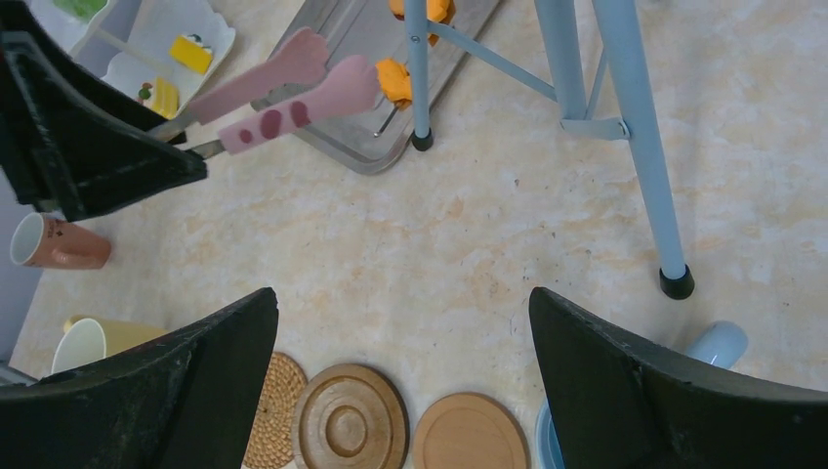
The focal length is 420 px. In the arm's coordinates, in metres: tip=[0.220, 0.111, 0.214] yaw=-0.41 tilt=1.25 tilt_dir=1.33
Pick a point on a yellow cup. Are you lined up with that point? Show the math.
Yellow cup: pixel (99, 337)
Where the gripper would land if it went straight down: (522, 345)
Offset right in the picture ≈ -0.380 m
Offset up in the picture ≈ 0.011 m
Picture right, in the arm's axes = (cos(yaw), sin(yaw)) = (cos(-0.41), sin(-0.41)) = (0.917, -0.399)
Picture up, in the arm's axes = (-sin(yaw), cos(yaw)) = (0.399, 0.917)
Move = offset right · picture right + offset up · picture up = -0.380 · (0.917, -0.399) + 0.011 · (0.399, 0.917) = (-0.344, 0.162) m
New position = tip + move = (0.220, 0.111) + (-0.344, 0.162) = (-0.124, 0.273) m
Distance to move = √((-0.344)² + 0.162²) = 0.380 m
Lined up (within 0.02 m)? 0.380 ≥ 0.02, so no
